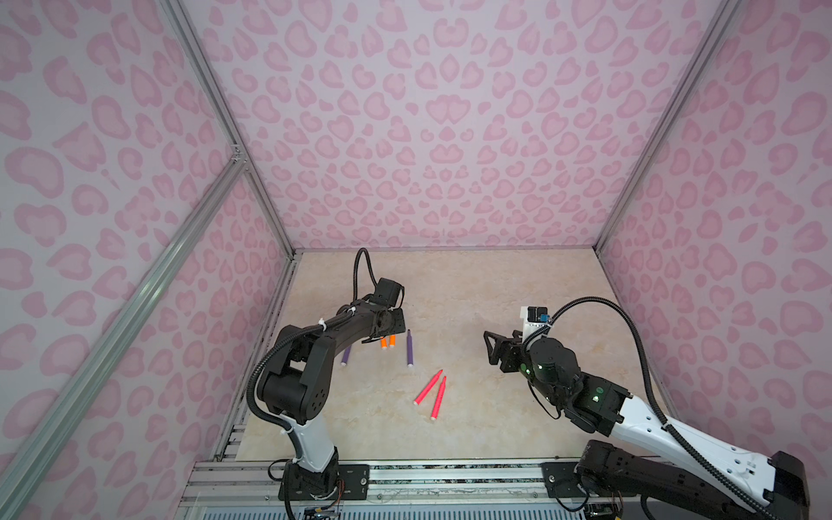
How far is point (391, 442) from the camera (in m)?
0.812
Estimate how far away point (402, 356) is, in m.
0.956
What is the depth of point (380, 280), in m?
0.792
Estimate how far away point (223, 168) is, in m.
0.886
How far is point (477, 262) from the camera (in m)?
1.191
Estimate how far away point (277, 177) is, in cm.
102.8
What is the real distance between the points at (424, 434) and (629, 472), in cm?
44.4
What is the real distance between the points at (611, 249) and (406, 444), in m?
0.986
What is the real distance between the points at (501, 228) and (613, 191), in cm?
38.1
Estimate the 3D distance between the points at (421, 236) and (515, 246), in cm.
36.8
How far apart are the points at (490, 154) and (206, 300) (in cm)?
88.9
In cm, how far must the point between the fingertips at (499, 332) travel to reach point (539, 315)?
13.9
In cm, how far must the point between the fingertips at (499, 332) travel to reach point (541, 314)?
14.0
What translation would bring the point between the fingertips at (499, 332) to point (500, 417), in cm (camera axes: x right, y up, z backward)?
2.2, -23.7, -8.8
